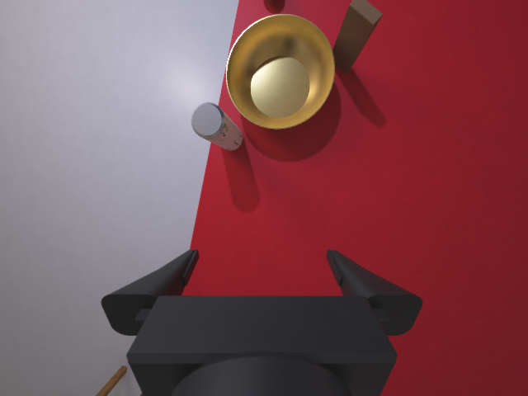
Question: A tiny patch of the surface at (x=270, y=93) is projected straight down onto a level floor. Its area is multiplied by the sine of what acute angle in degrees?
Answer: 90°

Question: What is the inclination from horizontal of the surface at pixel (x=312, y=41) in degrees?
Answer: 63°

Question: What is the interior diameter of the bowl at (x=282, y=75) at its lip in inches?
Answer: 7.4 inches

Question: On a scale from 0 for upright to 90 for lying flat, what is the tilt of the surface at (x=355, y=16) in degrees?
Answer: 1°

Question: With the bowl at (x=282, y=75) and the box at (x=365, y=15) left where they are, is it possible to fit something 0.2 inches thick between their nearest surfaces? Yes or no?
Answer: Yes

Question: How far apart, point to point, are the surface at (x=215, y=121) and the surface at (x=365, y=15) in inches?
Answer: 9.7 inches

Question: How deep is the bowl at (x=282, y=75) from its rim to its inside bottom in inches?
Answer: 2.2 inches

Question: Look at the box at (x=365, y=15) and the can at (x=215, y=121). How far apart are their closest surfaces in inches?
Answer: 8.7 inches

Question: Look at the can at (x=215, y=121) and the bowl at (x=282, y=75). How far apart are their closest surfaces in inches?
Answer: 0.8 inches

